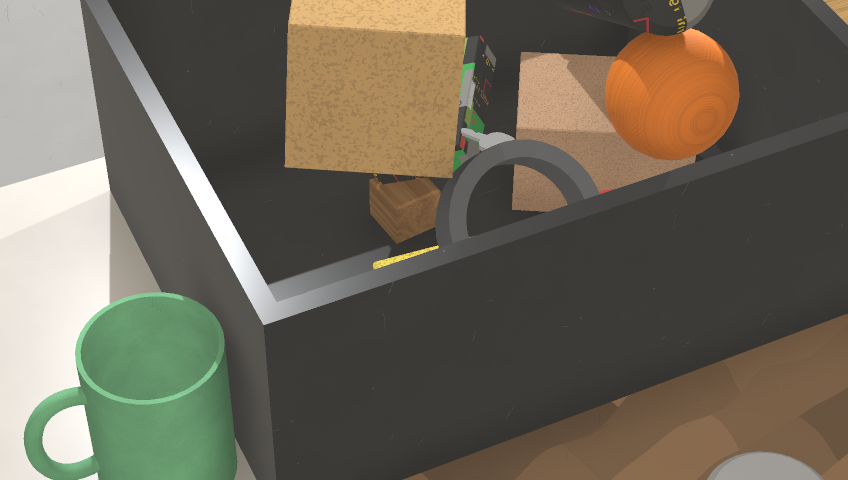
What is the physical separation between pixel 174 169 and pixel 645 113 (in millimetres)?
283

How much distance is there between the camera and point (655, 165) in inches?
46.31

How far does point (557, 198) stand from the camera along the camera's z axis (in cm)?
120.3

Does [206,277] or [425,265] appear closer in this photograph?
[425,265]

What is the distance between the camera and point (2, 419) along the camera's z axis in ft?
3.584

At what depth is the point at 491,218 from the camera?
1209mm

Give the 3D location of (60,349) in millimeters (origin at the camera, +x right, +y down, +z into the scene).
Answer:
(-223, 67, 1131)

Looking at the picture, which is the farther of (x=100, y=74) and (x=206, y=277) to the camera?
(x=100, y=74)

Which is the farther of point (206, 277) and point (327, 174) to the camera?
point (327, 174)

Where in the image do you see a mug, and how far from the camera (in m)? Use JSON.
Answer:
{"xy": [147, 367], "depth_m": 1.060}

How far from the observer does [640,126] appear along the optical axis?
1099 millimetres

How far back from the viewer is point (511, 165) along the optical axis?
4.083ft

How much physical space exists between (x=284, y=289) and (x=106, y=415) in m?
0.208

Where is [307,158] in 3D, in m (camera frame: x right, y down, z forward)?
(-0.067, -0.047, 1.055)

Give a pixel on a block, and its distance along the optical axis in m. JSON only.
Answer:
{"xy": [404, 206], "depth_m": 1.171}

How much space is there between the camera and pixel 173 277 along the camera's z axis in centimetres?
111.0

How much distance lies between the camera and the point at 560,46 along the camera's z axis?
4.298ft

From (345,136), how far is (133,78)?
0.125 meters

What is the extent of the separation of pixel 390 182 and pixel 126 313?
0.740 feet
